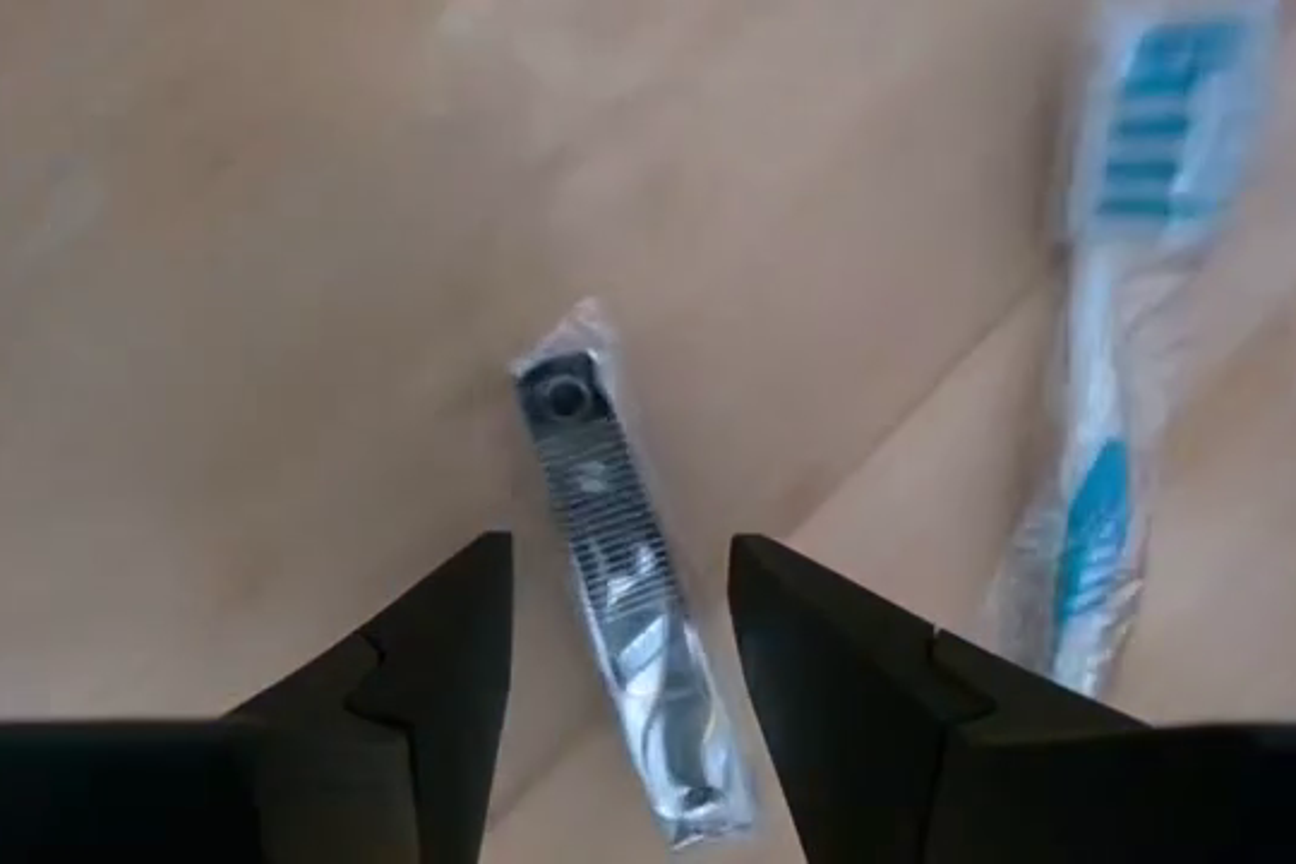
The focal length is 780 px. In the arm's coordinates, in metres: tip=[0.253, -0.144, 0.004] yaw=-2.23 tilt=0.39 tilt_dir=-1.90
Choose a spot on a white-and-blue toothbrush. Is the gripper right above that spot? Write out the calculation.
White-and-blue toothbrush: pixel (1182, 63)
Going straight down, the gripper lands at: (617, 565)
Error right in the image ≈ 0.080 m
Error up in the image ≈ 0.070 m
Image right, in the arm's axes = (cos(yaw), sin(yaw)) = (cos(-2.23), sin(-2.23)) = (-0.612, -0.790)
Image up, in the arm's axes = (-sin(yaw), cos(yaw)) = (0.790, -0.612)
Move = error right · image right + error up · image up = 0.080 · (-0.612, -0.790) + 0.070 · (0.790, -0.612) = (0.006, -0.106) m
Target = tip + move = (0.253, -0.144) + (0.006, -0.106) = (0.259, -0.250) m
Length of the move = √(0.006² + (-0.106)²) = 0.106 m
Lined up (within 0.02 m)? 0.106 ≥ 0.02, so no
